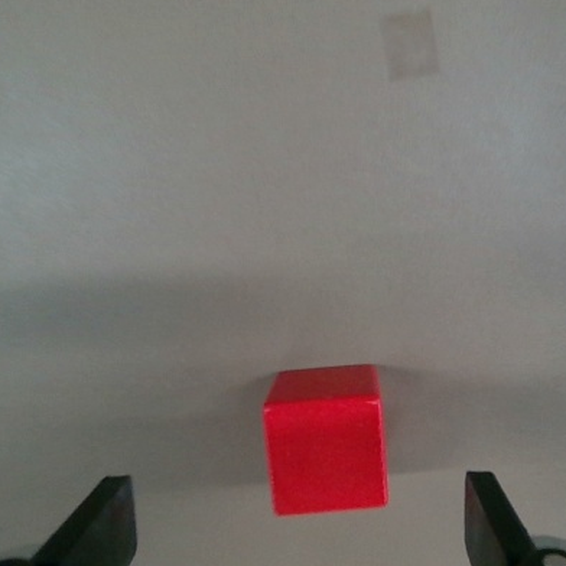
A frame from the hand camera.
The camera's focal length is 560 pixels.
Quick check: the red block wider than 3 cm? Reply YES or NO.
YES.
